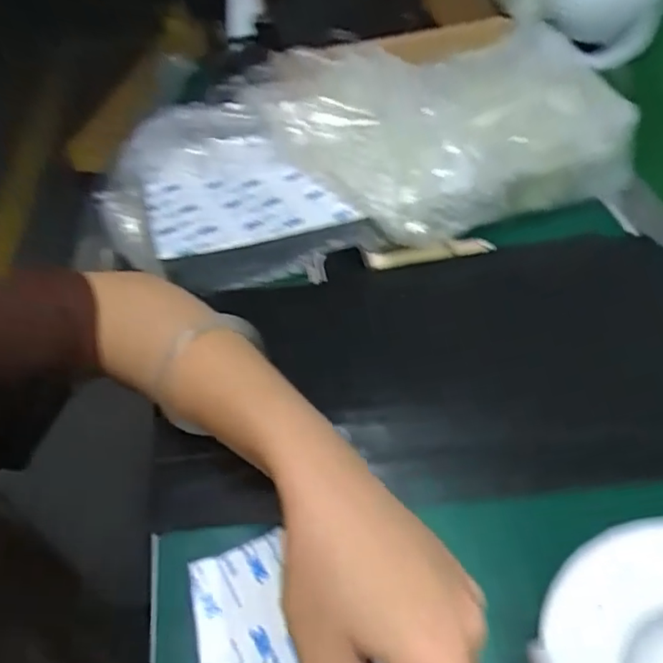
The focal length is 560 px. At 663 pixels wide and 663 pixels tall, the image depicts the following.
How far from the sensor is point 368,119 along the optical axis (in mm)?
401

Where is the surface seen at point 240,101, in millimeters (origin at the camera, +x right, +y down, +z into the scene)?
(-69, -174, 423)

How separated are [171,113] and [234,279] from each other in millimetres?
152

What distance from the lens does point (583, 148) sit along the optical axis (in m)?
0.39

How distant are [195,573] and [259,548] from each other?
1.31 inches

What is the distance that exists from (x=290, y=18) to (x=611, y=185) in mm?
417

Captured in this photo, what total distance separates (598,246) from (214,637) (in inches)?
13.87

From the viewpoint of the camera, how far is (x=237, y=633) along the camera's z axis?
0.26m

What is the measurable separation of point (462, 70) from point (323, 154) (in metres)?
0.14

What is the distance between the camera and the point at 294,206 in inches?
15.53

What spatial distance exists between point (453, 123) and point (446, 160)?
3.4cm

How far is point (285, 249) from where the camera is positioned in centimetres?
38.2

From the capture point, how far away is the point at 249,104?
0.42m

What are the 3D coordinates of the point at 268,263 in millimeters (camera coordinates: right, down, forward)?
(-43, -47, 388)

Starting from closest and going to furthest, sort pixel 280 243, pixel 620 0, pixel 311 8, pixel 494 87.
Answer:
pixel 280 243
pixel 494 87
pixel 620 0
pixel 311 8

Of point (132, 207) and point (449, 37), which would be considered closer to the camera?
point (132, 207)

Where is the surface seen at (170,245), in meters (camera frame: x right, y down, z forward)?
(-0.107, -0.058, 0.373)

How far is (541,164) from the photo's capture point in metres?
0.39

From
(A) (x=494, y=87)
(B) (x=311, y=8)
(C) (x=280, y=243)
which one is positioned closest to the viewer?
(C) (x=280, y=243)

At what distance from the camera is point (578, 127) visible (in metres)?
0.38

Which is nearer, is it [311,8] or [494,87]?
[494,87]

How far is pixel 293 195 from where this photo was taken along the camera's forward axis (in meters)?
0.40

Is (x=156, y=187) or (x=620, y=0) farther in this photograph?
(x=620, y=0)
